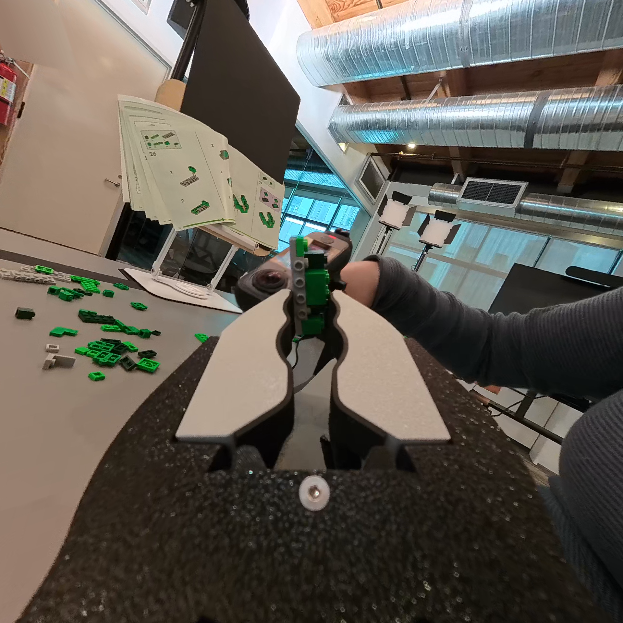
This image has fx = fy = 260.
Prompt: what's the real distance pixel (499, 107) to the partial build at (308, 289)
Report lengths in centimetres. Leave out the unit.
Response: 315.4

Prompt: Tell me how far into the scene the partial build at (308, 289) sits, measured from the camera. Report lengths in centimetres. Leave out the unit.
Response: 12.5

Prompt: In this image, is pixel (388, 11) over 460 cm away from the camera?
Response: No.

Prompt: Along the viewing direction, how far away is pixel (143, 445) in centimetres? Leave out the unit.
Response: 6.1

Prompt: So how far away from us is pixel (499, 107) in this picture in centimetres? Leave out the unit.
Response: 222.5

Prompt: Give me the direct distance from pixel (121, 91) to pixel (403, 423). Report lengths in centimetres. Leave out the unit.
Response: 423.4

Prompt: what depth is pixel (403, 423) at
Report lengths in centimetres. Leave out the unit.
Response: 6.6

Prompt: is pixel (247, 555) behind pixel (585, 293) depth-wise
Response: No.

